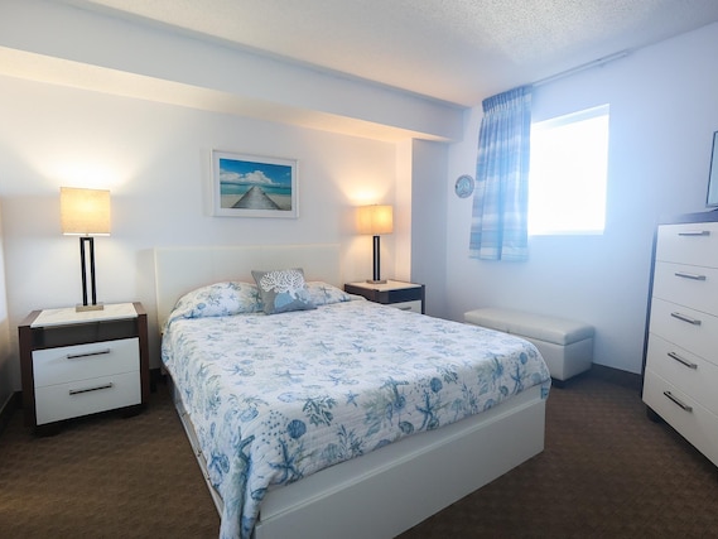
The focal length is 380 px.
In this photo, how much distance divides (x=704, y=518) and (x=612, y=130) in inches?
104

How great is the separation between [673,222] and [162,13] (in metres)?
3.32

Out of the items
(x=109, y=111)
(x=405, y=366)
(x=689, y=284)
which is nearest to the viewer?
(x=405, y=366)

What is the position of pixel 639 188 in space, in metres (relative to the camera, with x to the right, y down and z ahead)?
(2.12, -0.61, 2.92)

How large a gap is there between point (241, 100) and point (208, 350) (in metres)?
1.96

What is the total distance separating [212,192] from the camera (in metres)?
3.12

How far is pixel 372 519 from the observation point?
55.6 inches

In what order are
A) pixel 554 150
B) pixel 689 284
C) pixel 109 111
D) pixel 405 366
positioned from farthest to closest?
pixel 554 150, pixel 109 111, pixel 689 284, pixel 405 366

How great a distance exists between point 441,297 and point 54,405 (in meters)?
3.59

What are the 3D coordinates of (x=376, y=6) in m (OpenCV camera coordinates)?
(0.10, -1.57, 2.27)

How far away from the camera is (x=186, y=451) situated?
2047 millimetres

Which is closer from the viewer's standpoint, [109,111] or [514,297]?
[109,111]

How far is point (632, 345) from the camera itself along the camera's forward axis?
2.99 meters

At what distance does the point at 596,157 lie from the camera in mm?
3236

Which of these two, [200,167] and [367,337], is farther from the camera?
[200,167]

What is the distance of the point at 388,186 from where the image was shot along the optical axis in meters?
4.23

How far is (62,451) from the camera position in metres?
2.02

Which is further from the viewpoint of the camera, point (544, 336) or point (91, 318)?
point (544, 336)

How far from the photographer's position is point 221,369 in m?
1.63

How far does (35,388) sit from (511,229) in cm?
380

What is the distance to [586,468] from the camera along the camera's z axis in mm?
1935

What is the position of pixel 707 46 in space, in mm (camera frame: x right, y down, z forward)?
(2309, -1482, 2563)

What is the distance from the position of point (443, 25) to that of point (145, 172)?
2.38m
